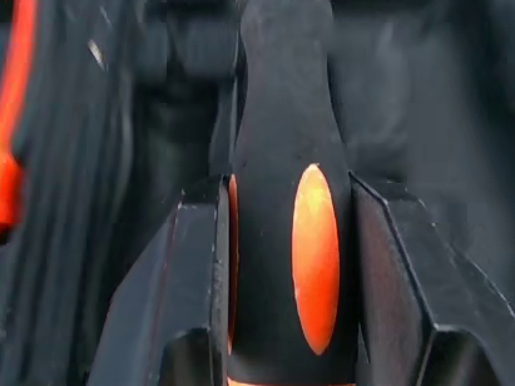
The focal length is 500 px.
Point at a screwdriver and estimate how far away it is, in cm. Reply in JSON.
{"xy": [292, 347], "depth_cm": 7.8}
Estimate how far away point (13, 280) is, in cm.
12.3
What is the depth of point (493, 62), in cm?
14.0
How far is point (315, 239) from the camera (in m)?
0.081
